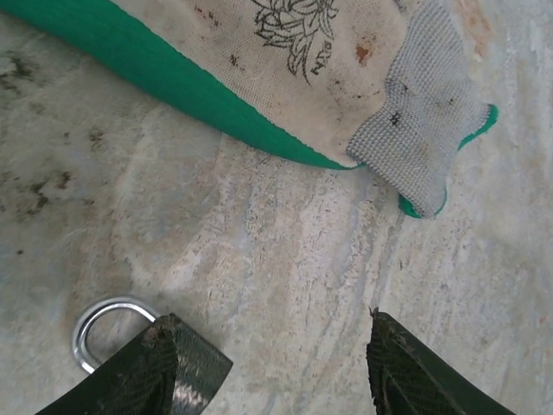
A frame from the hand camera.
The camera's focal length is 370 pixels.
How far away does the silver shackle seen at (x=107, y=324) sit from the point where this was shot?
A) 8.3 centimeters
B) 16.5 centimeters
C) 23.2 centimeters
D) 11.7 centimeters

D

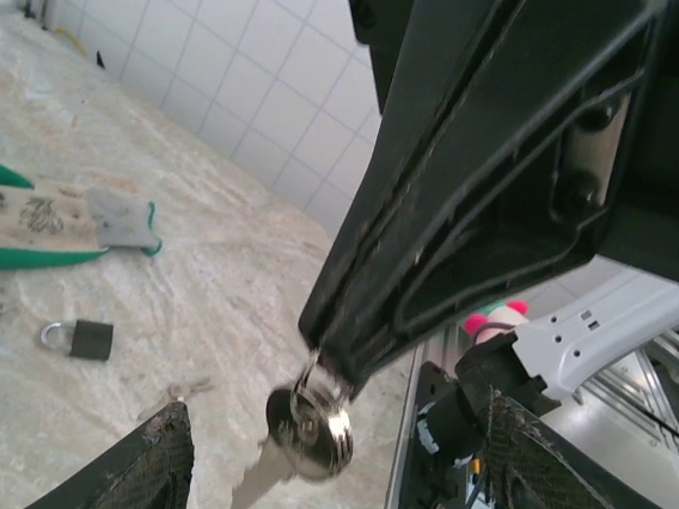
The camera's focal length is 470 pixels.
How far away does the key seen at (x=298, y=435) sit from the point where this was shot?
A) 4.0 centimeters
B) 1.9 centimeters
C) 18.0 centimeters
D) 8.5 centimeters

D

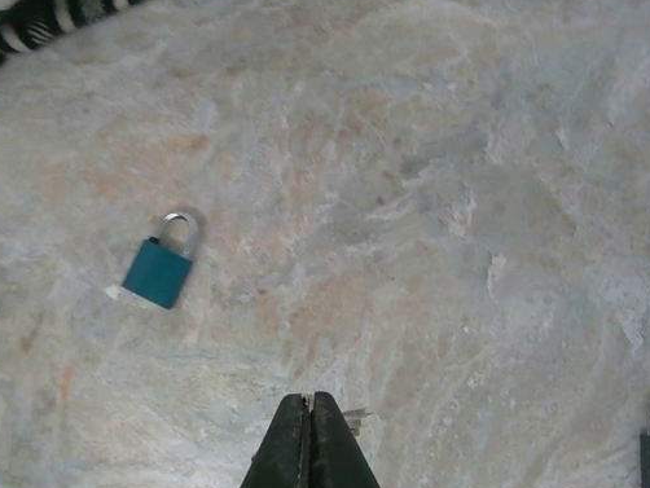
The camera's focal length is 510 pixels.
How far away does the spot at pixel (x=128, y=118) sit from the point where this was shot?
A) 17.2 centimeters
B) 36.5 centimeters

B

